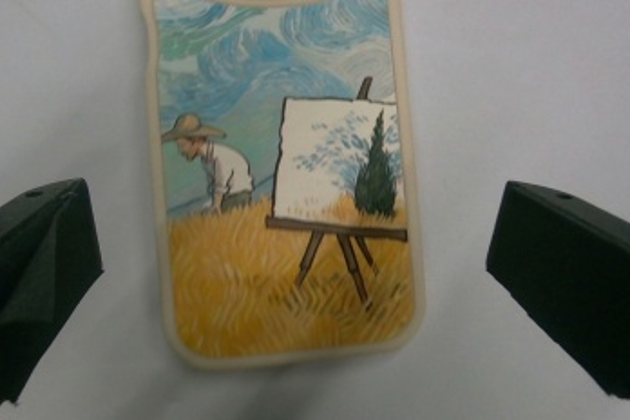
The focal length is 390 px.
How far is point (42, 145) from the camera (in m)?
0.129
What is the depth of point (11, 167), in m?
0.128
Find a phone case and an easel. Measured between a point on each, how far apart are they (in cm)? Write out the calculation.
Phone case: pixel (285, 180), depth ≈ 12.1 cm
Easel: pixel (319, 230), depth ≈ 12.1 cm
Offset across the image ≈ 1.9 cm
Depth offset = 12.1 − 12.1 = 0.0 cm
Distance = √(offset across the image² + depth offset²) = √(1.9² + 0.0²) = 1.9 cm
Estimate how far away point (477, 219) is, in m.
0.139
